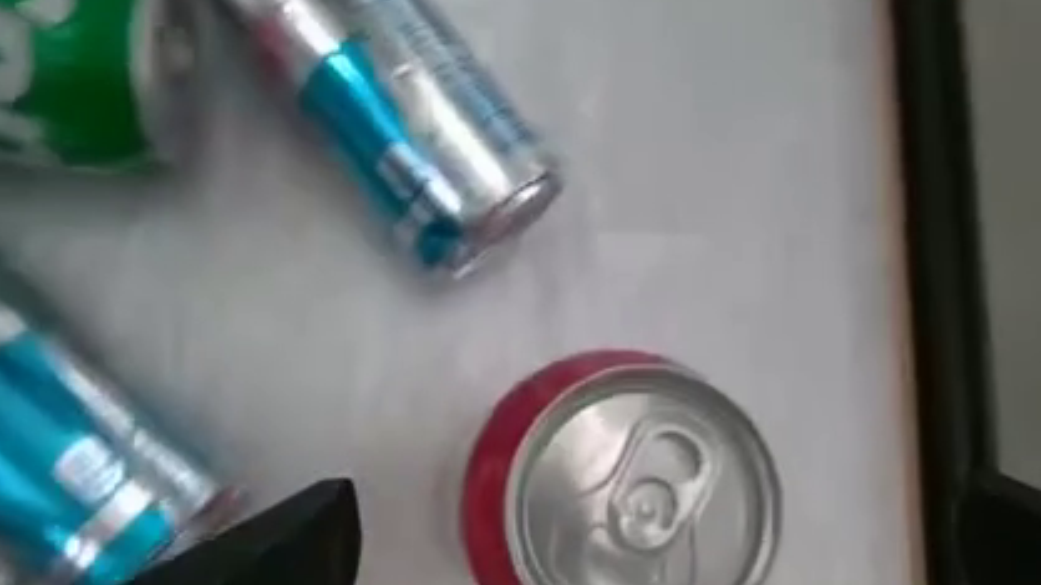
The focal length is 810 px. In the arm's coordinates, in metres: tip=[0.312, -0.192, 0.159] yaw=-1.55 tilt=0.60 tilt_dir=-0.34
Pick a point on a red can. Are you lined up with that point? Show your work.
Red can: pixel (618, 489)
Where the gripper would land if lowered vertically: (569, 535)
Error right in the picture ≈ 0.010 m
Error up in the picture ≈ 0.009 m
Picture right, in the arm's axes = (cos(yaw), sin(yaw)) = (cos(-1.55), sin(-1.55)) = (0.021, -1.000)
Picture up, in the arm's axes = (-sin(yaw), cos(yaw)) = (1.000, 0.021)
Move = error right * picture right + error up * picture up = 0.010 * (0.021, -1.000) + 0.009 * (1.000, 0.021) = (0.009, -0.010) m
New position = tip + move = (0.312, -0.192) + (0.009, -0.010) = (0.321, -0.202) m
Distance to move = sqrt(0.009^2 + (-0.010)^2) = 0.013 m
Lined up (within 0.02 m)? 0.013 < 0.02, so yes
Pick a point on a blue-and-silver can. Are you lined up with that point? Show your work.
Blue-and-silver can: pixel (377, 68)
Where the gripper would land if lowered vertically: (569, 535)
Error right in the picture ≈ -0.041 m
Error up in the picture ≈ 0.129 m
Picture right, in the arm's axes = (cos(yaw), sin(yaw)) = (cos(-1.55), sin(-1.55)) = (0.021, -1.000)
Picture up, in the arm's axes = (-sin(yaw), cos(yaw)) = (1.000, 0.021)
Move = error right * picture right + error up * picture up = -0.041 * (0.021, -1.000) + 0.129 * (1.000, 0.021) = (0.128, 0.044) m
New position = tip + move = (0.312, -0.192) + (0.128, 0.044) = (0.440, -0.148) m
Distance to move = sqrt(0.128^2 + 0.044^2) = 0.135 m
Lined up (within 0.02 m)? 0.135 >= 0.02, so no
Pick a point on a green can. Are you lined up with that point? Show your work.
Green can: pixel (6, 51)
Where the gripper would land if lowered vertically: (569, 535)
Error right in the picture ≈ -0.127 m
Error up in the picture ≈ 0.113 m
Picture right, in the arm's axes = (cos(yaw), sin(yaw)) = (cos(-1.55), sin(-1.55)) = (0.021, -1.000)
Picture up, in the arm's axes = (-sin(yaw), cos(yaw)) = (1.000, 0.021)
Move = error right * picture right + error up * picture up = -0.127 * (0.021, -1.000) + 0.113 * (1.000, 0.021) = (0.110, 0.129) m
New position = tip + move = (0.312, -0.192) + (0.110, 0.129) = (0.422, -0.063) m
Distance to move = sqrt(0.110^2 + 0.129^2) = 0.170 m
Lined up (within 0.02 m)? 0.170 >= 0.02, so no
